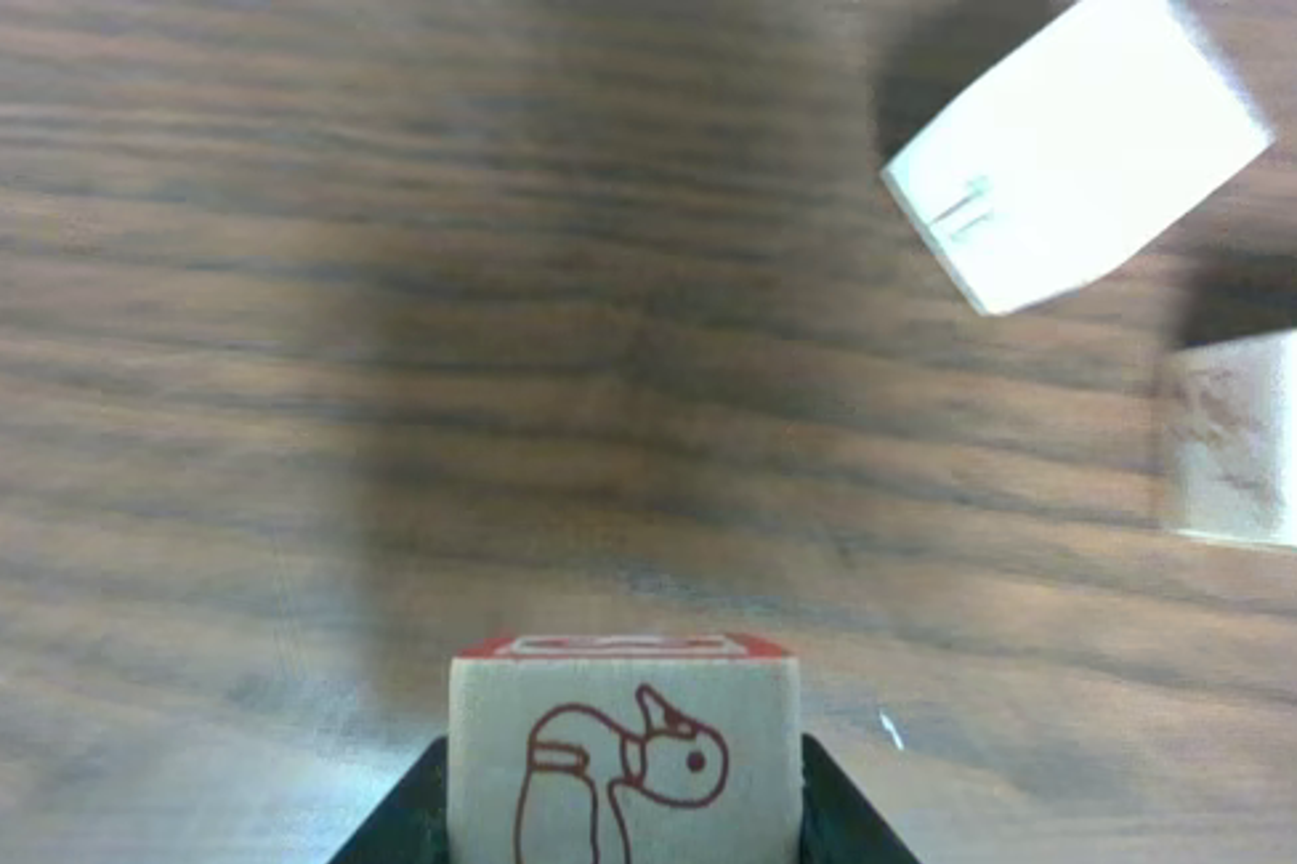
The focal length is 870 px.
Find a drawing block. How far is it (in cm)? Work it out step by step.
Location: (625, 735)
Edge pixels: (447, 796), (801, 796)
Span in the image = 801 - 447 = 354 px
Actual span ≈ 3.1 cm
Distance = focal length × actual span / span in the image = 870 × 3.1 / 354 = 7.6 cm
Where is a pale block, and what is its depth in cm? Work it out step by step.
Location: (1109, 123)
Edge pixels: (1005, 62), (1145, 242)
Span in the image = √((1145 - 1005)² + (242 - 62)²) = 228 px
Actual span ≈ 3.1 cm
Distance = focal length × actual span / span in the image = 870 × 3.1 / 228 = 11.8 cm
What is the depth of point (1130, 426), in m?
0.147
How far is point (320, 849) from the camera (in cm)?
14.0
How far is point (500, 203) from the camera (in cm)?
14.0
